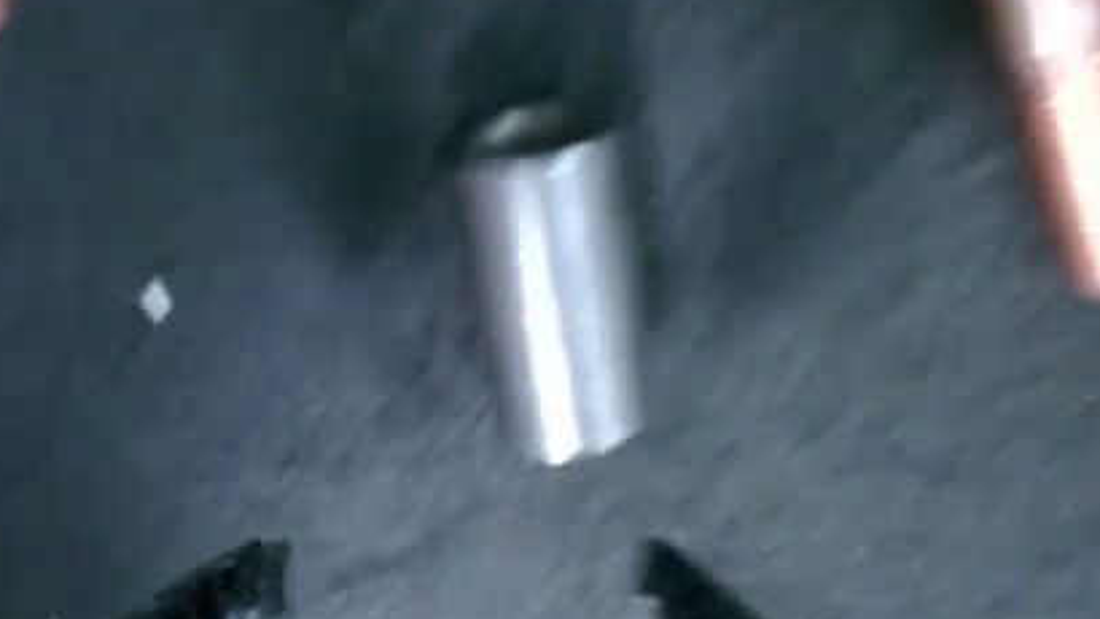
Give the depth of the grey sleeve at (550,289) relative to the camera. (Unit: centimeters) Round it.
12 centimeters or so.
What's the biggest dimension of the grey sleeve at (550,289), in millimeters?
38 millimeters.
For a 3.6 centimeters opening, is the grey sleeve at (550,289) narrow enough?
yes
